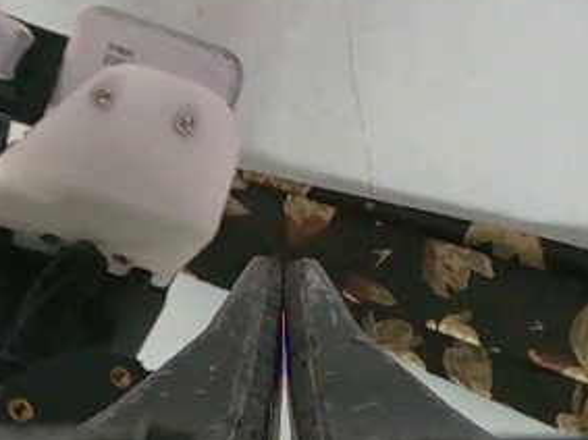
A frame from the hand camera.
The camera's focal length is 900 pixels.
Give an estimate of the distance between pixel (360,218) and pixel (364,23).
a) 135 mm
b) 44 mm
c) 77 mm
d) 25 mm
=> c
Guess how far pixel (508,75) is from the lens.
a) 100 mm
b) 322 mm
c) 579 mm
d) 179 mm
=> b
What depth does the camera see pixel (364,23) at?
a) 722 mm
b) 241 mm
c) 348 mm
d) 501 mm
=> c
For this image, determine the depth of pixel (555,227).
a) 649 mm
b) 314 mm
=> b
What is the direct line distance between pixel (555,227) and pixel (169,337)?
a) 372 mm
b) 171 mm
=> b
